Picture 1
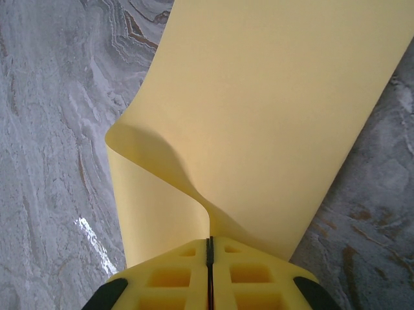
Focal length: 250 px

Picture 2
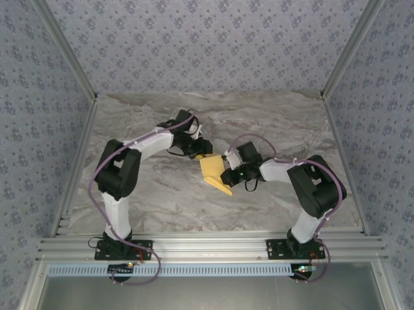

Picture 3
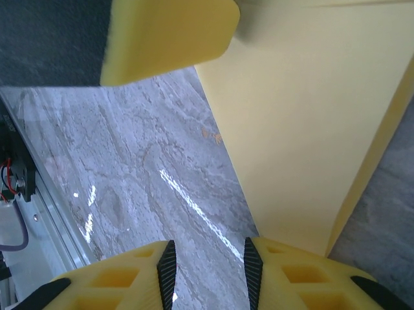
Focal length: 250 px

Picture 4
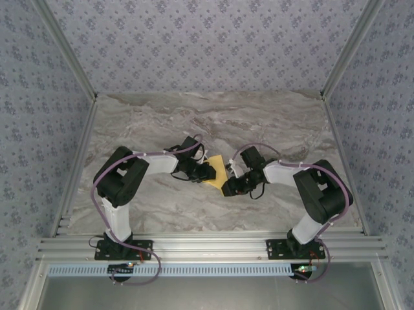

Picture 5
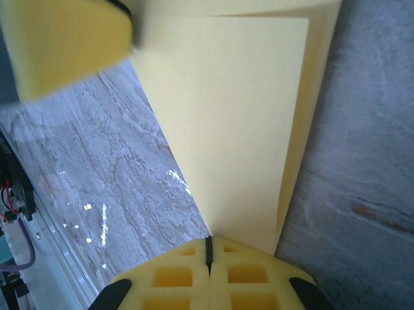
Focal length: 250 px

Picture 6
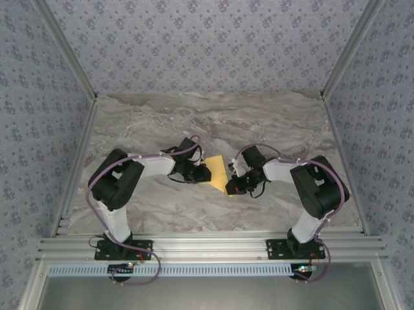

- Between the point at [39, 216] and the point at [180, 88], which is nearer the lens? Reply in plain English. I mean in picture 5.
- Depth-wise, of the point at [180, 88] and the point at [39, 216], the nearer is the point at [180, 88].
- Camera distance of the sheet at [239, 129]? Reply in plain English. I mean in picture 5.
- The camera is separated from the sheet at [239, 129] by 7.3 cm.
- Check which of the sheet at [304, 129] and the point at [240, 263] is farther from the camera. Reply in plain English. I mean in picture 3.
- Between the sheet at [304, 129] and the point at [240, 263], the object deeper in the scene is the point at [240, 263].
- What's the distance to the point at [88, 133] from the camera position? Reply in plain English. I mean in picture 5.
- The camera is separated from the point at [88, 133] by 15.3 cm.
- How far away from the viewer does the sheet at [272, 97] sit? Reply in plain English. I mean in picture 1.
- The range from the camera to the sheet at [272, 97] is 9.0 cm.
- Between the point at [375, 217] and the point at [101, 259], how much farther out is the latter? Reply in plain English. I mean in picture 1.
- Depth-wise, the point at [101, 259] exceeds the point at [375, 217] by 5.0 cm.
